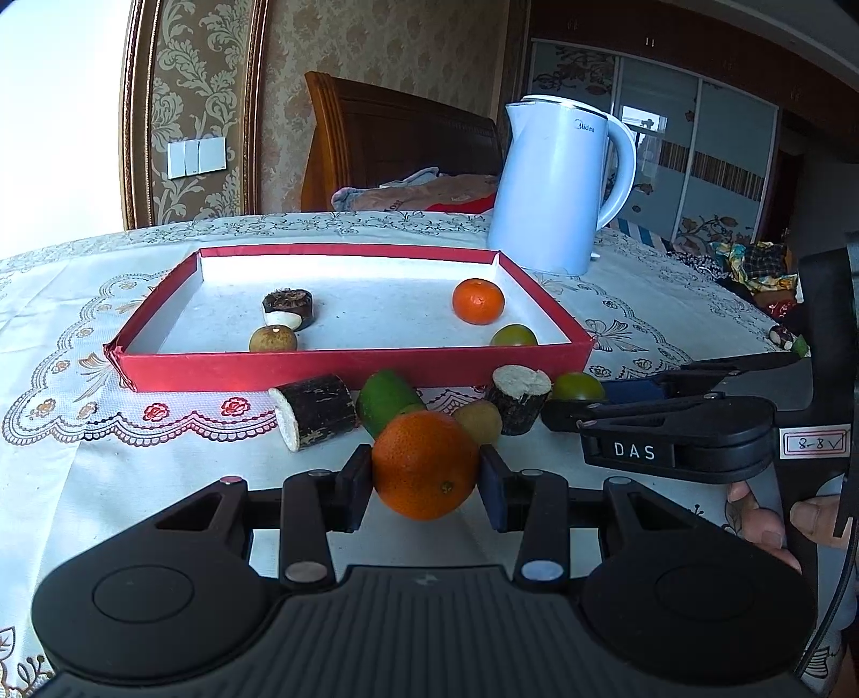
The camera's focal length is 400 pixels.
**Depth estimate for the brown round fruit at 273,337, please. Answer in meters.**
0.237 metres.

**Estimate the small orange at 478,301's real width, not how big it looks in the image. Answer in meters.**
0.043 metres.

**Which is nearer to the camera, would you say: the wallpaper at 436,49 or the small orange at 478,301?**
The small orange.

